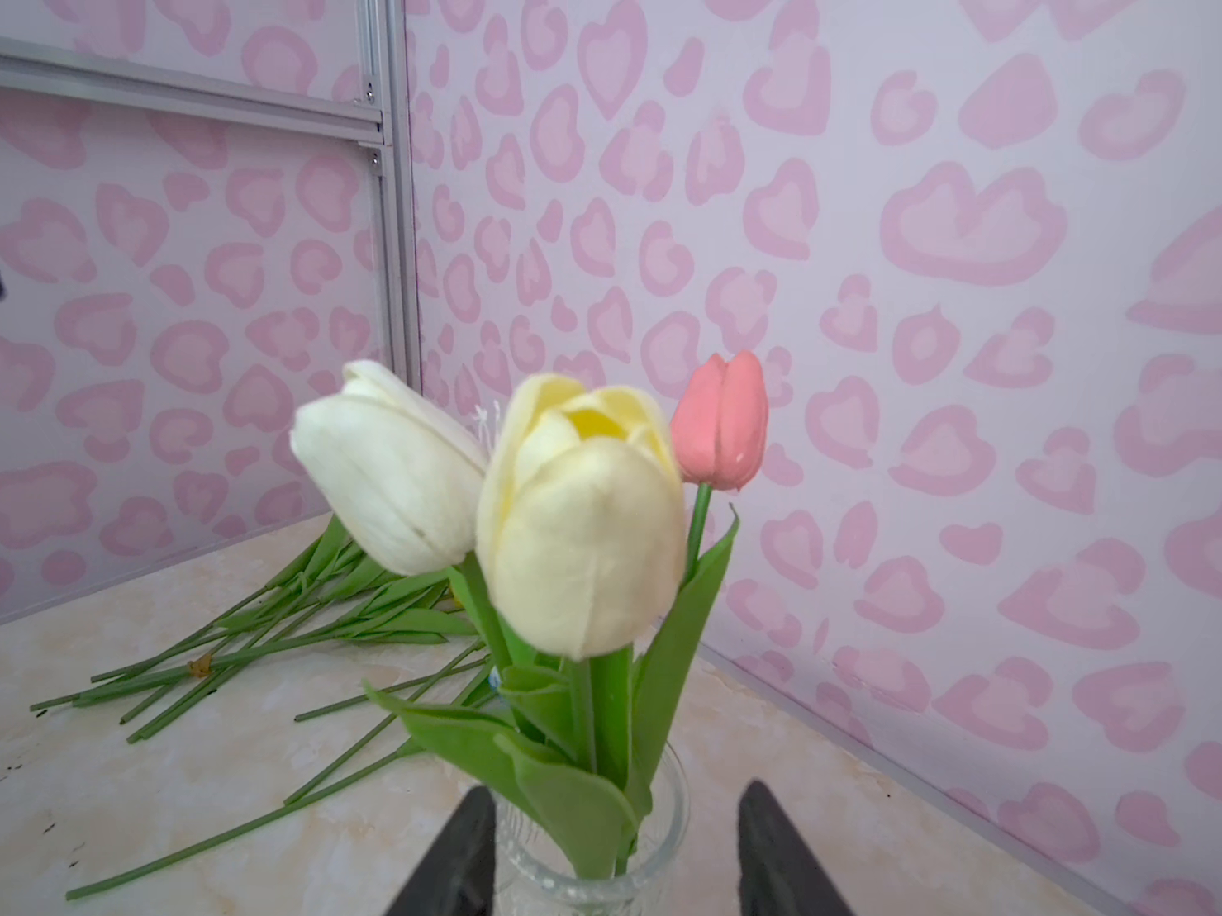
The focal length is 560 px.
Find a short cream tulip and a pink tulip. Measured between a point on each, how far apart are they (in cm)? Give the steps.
Short cream tulip: pixel (582, 497), depth ≈ 7.5 cm
Pink tulip: pixel (720, 415), depth ≈ 18.3 cm
Offset across the image ≈ 4.7 cm
Depth offset = 18.3 - 7.5 = 10.8 cm
Straight-line distance = √(offset across the image² + depth offset²) = √(4.7² + 10.8²) = 11.8 cm
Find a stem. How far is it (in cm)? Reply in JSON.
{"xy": [313, 799], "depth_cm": 37.0}
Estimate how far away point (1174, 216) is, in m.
0.293
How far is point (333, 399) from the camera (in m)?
0.105
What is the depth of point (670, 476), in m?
0.081
